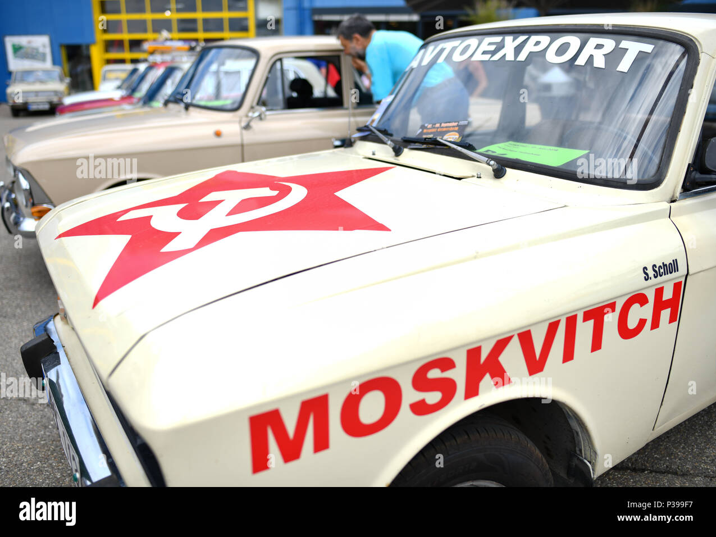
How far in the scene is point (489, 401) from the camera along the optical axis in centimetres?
148

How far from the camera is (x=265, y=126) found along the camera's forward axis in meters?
4.70

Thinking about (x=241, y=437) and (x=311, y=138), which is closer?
(x=241, y=437)

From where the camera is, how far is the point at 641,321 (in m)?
1.75

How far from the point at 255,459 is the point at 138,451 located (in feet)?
1.03

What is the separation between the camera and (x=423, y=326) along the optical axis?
1.38m

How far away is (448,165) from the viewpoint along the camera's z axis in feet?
7.78

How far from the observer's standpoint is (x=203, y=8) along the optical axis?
77.2 feet

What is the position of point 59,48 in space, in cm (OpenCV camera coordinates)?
(-1382, -1019, 2620)

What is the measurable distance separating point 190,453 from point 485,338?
29.7 inches

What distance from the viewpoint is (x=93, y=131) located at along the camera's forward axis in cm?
433

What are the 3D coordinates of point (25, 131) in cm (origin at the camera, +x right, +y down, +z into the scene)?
(-285, -118, 485)

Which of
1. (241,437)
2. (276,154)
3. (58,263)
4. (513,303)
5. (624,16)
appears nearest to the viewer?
(241,437)

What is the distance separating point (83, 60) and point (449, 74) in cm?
2833

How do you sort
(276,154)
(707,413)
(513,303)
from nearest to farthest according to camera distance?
(513,303) → (707,413) → (276,154)

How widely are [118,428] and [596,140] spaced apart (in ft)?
6.09

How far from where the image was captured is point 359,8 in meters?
20.4

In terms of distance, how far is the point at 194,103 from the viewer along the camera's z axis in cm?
496

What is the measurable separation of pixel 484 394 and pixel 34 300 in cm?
400

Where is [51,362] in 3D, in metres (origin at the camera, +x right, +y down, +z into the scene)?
(-1.02, 0.31, 1.88)

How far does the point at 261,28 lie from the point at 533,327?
24.7 m
